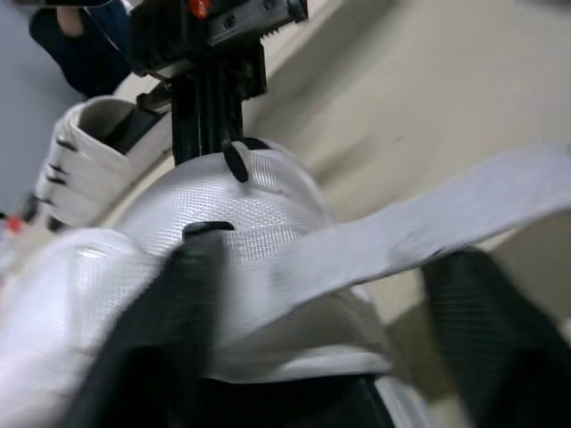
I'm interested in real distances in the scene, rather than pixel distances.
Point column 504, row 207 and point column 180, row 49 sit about 134 mm from each other.
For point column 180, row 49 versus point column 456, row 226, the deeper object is point column 180, row 49.
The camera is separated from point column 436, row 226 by 73 mm.
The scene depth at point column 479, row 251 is 73 mm.
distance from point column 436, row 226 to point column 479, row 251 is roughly 10 mm
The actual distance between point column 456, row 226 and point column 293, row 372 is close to 50 mm.
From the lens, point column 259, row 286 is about 88 mm away.
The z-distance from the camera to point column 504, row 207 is 69 mm.
